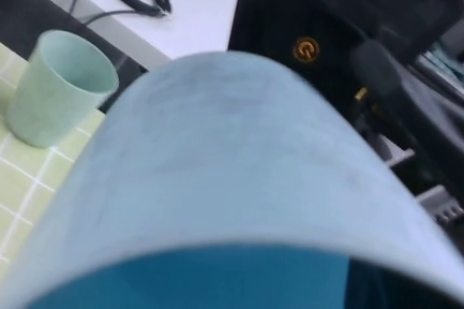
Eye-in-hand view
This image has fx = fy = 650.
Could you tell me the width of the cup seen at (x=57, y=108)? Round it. about 3 inches
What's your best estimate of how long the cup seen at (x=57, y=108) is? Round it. about 5 inches
